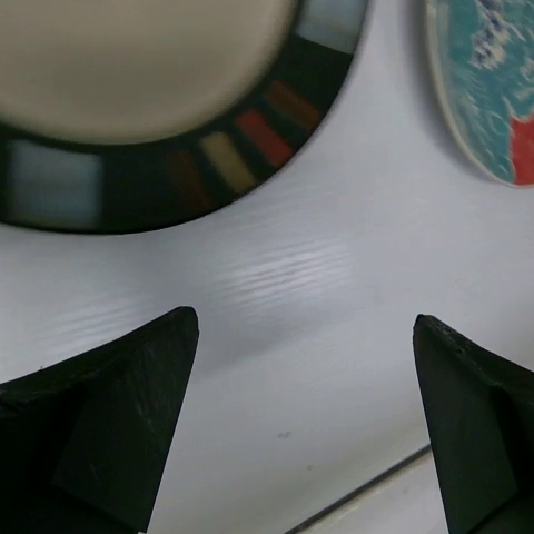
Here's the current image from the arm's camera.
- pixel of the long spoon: Not found.
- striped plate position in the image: [132, 100]
